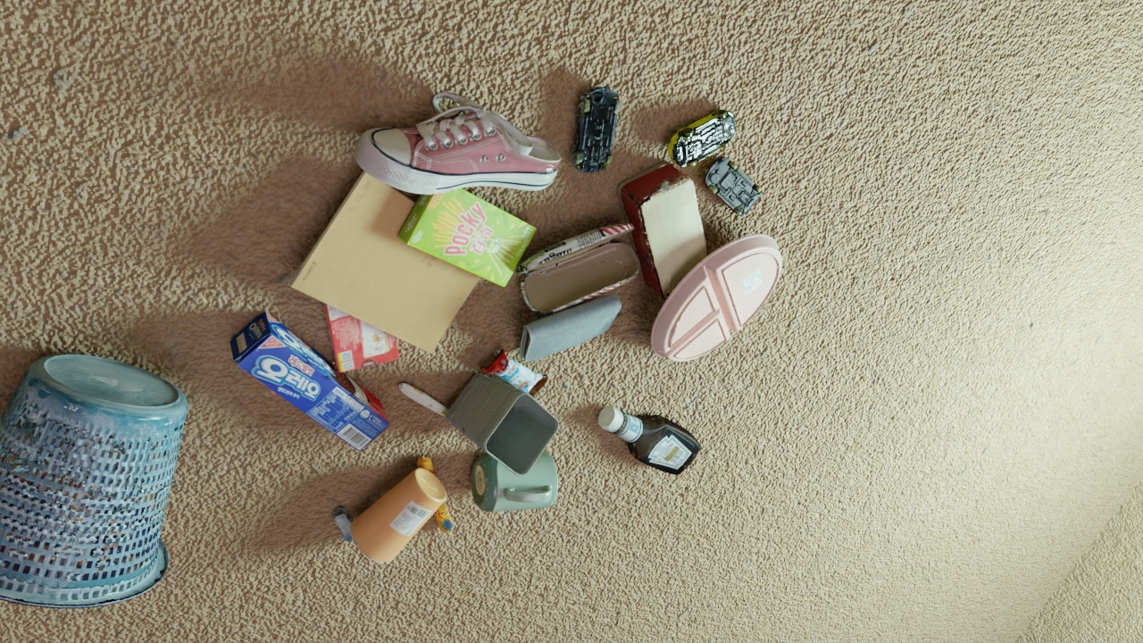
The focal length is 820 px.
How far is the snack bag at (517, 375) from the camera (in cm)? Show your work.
Opposite edges: (491, 360), (540, 389)
Actual span ≈ 7.7 cm
Span in the image = √((540 - 491)² + (389 - 360)²) = 57 px
Distance = focal length · actual span / span in the image = 820 · 7.7 / 57 = 110.8 cm
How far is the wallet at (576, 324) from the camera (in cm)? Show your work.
Opposite edges: (519, 346), (621, 308)
Actual span ≈ 14.3 cm
Span in the image = √((621 - 519)² + (346 - 308)²) = 109 px
Distance = focal length · actual span / span in the image = 820 · 14.3 / 109 = 107.6 cm
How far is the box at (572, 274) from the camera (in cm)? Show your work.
Opposite edges: (520, 291), (634, 251)
Actual span ≈ 15.4 cm
Span in the image = √((634 - 520)² + (291 - 251)²) = 121 px
Distance = focal length · actual span / span in the image = 820 · 15.4 / 121 = 104.4 cm
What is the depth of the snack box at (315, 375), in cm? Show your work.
Opposite edges: (241, 329), (377, 437)
Actual span ≈ 20.7 cm
Span in the image = √((377 - 241)² + (437 - 329)²) = 174 px
Distance = focal length · actual span / span in the image = 820 · 20.7 / 174 = 97.6 cm
